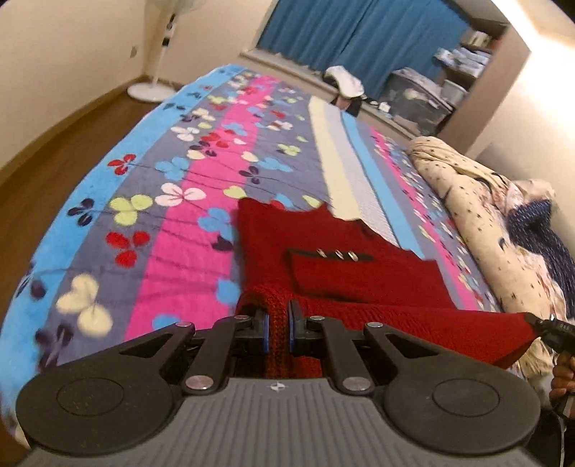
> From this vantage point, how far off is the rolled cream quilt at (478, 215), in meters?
The depth is 0.952 m.
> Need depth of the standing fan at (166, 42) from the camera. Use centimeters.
Roughly 139.4 cm from the viewpoint.
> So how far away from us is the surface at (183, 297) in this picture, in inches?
About 11.6 in.
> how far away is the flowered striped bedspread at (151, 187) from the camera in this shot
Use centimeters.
It's about 39.1 cm away.
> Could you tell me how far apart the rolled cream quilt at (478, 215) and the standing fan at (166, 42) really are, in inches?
86.5 in or so.
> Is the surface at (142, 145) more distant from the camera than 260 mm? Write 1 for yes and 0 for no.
1
